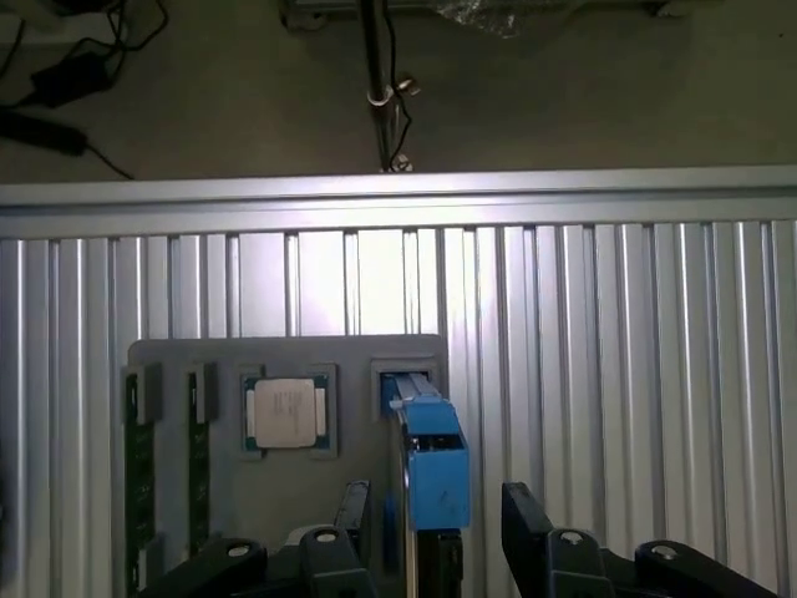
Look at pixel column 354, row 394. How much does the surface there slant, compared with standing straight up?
89 deg
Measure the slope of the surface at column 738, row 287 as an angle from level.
0 deg
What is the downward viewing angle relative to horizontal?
87 deg
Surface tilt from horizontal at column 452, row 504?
4 deg
